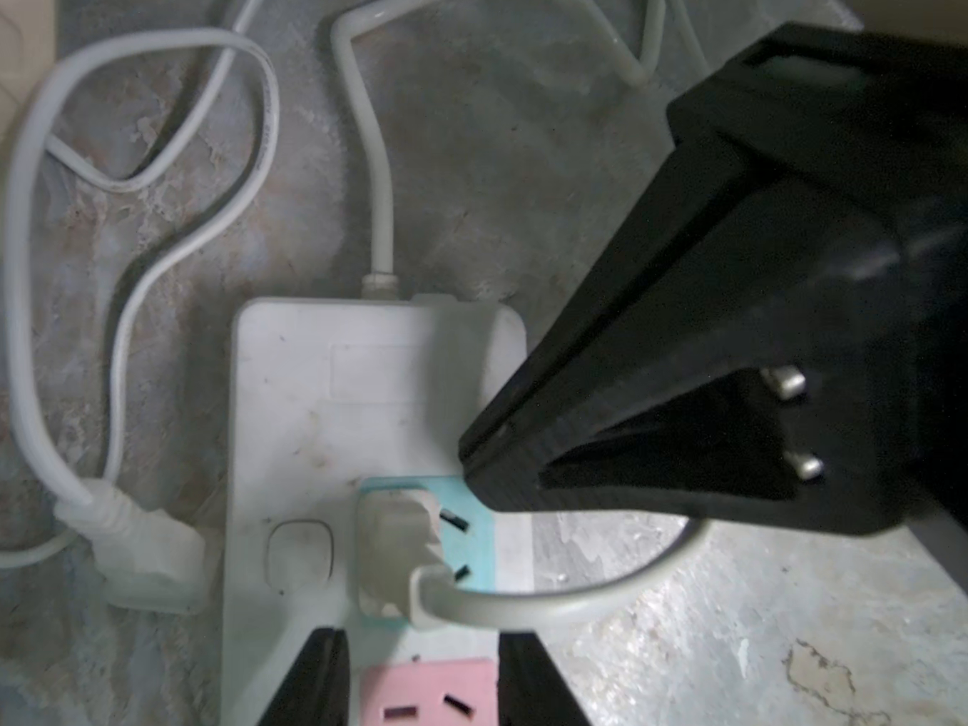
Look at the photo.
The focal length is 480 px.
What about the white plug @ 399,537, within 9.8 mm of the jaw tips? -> No.
